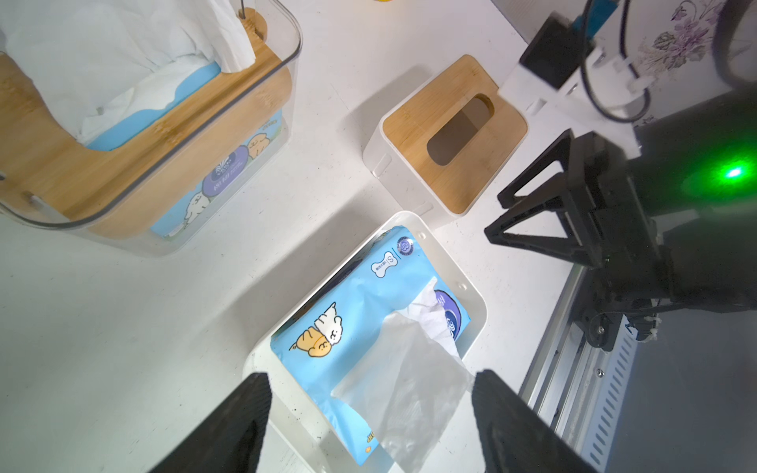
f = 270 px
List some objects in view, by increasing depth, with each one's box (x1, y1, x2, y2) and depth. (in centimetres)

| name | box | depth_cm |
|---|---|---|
| white tissue | [332, 312, 474, 473] | 15.1 |
| blue tissue pack | [87, 62, 221, 151] | 16.8 |
| blue tissue pack | [270, 226, 470, 465] | 18.1 |
| white tissue | [397, 277, 459, 359] | 20.8 |
| white plastic box | [243, 211, 487, 473] | 22.5 |

